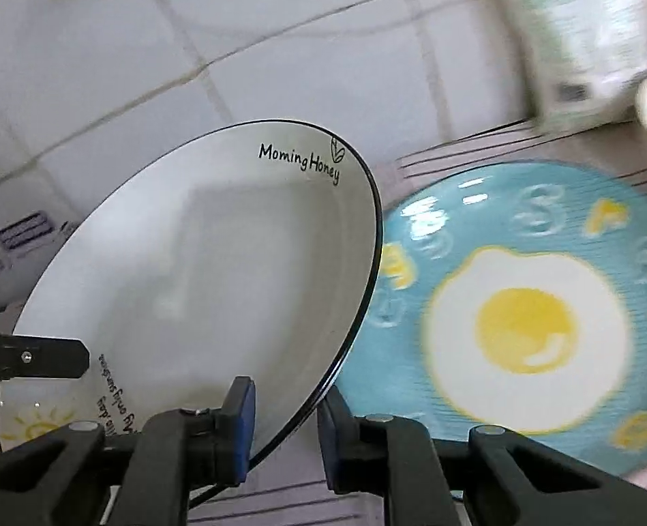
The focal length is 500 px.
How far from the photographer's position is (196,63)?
33.4 cm

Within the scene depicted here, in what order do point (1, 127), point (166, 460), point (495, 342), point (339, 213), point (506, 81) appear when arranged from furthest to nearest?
point (506, 81) → point (1, 127) → point (495, 342) → point (339, 213) → point (166, 460)

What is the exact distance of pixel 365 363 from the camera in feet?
0.86

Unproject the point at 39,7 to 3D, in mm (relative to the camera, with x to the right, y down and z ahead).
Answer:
(-191, -179, 276)

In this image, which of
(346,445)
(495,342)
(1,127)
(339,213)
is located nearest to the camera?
(346,445)

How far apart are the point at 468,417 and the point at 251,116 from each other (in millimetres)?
263

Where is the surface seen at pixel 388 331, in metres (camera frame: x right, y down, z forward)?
(0.036, 0.038, 0.278)

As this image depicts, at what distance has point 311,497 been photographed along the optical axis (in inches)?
9.84

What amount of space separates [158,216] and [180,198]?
1.5 cm

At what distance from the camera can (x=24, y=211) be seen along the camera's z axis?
0.39 metres

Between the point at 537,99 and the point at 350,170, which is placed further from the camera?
the point at 537,99

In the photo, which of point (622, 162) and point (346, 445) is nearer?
point (346, 445)

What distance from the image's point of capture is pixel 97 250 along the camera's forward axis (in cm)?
24.5

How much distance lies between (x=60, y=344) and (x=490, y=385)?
8.28 inches

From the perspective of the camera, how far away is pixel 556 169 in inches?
11.26

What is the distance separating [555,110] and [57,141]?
1.267 feet

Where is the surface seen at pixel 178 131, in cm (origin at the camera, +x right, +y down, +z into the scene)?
(-11.0, -10.2, 37.1)

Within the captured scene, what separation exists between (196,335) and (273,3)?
236mm

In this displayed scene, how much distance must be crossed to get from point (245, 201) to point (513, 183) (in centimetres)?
17.0

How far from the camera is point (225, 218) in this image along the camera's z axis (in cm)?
23.0

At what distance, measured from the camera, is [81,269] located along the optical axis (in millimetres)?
241

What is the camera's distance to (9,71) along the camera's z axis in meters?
0.30
